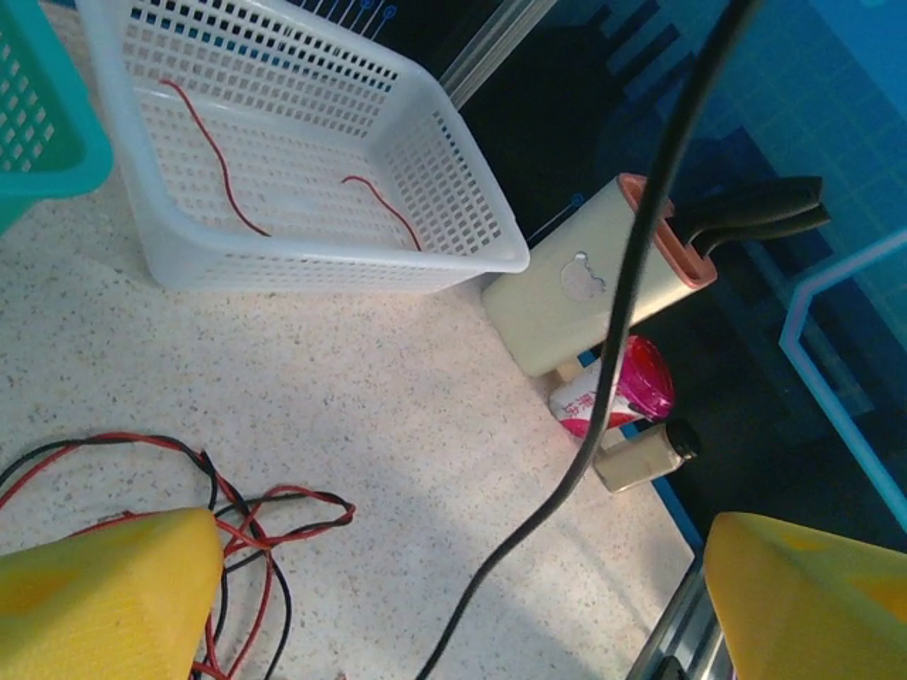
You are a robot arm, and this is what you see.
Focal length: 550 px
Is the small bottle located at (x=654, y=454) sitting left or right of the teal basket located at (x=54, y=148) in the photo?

right

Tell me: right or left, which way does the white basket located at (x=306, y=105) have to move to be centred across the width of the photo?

right

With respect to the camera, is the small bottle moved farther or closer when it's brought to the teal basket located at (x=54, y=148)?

closer

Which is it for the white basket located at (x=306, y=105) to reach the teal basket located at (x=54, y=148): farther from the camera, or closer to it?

closer

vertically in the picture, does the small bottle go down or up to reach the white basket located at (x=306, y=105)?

up

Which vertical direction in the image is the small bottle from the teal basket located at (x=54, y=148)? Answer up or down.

down

